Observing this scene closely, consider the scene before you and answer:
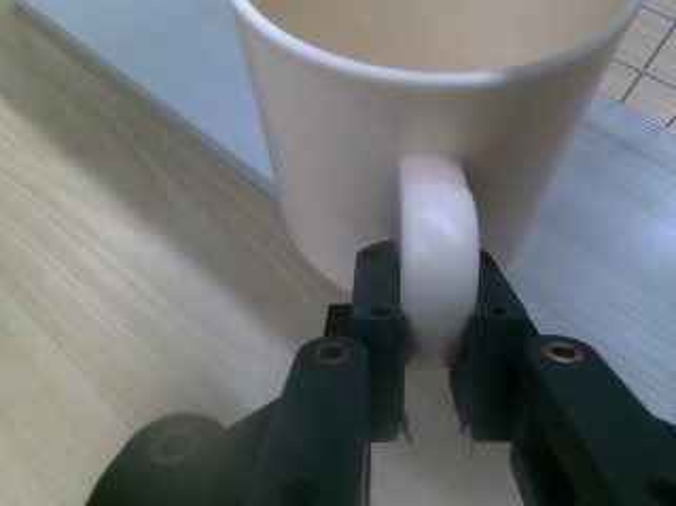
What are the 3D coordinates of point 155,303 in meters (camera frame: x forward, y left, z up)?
(0.186, 0.070, -0.020)

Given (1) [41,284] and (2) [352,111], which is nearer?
(2) [352,111]

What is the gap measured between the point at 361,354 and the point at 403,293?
1.3 centimetres

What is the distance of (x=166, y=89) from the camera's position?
0.22m

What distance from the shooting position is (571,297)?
169mm

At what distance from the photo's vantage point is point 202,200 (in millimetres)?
211

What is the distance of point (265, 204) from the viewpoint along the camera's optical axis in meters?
0.21

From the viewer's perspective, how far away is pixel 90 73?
253 mm

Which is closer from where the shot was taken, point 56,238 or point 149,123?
point 56,238

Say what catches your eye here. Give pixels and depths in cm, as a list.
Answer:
- cream mug (429,115): 7.3 cm

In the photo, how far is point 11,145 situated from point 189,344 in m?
0.14

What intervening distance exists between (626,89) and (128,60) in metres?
0.26

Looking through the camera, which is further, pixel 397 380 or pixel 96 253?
pixel 96 253

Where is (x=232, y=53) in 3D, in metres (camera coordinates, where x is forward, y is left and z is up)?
(0.238, 0.053, 0.101)

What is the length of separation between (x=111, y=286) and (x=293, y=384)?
0.15 meters

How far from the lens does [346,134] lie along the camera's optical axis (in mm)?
81

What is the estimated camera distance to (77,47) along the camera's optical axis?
26.3 centimetres

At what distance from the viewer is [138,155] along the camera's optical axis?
224 millimetres
